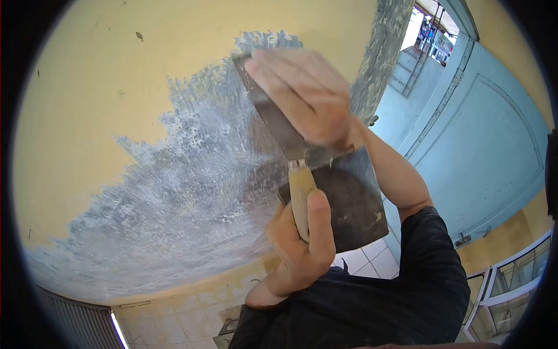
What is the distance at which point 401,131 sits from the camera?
1.162 m

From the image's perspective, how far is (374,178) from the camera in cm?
19.7

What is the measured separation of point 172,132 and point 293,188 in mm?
152

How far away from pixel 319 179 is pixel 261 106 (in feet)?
0.328

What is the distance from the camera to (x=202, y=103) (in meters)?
0.169

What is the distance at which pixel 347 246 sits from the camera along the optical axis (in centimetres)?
23.1

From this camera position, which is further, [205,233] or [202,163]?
[205,233]

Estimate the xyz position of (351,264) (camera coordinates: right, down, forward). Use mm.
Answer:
(610, 838, 1448)

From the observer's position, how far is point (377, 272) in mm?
1372

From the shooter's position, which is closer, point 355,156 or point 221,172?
point 355,156

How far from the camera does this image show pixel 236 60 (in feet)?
0.474

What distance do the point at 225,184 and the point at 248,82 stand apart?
7.86 inches

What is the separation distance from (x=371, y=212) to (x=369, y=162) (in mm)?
66

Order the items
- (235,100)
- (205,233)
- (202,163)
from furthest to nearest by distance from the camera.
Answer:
(205,233)
(202,163)
(235,100)

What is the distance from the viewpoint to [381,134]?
4.489ft

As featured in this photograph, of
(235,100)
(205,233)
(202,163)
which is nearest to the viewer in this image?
(235,100)

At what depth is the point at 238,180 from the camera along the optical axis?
0.315 meters

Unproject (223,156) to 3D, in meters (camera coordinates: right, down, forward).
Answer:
(-0.092, -0.027, 0.250)

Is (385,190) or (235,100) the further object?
(385,190)

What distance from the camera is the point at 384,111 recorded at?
4.147 feet

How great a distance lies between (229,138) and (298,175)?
0.394 ft

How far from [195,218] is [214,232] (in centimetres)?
12.0

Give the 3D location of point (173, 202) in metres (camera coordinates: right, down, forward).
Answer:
(-0.198, 0.048, 0.265)
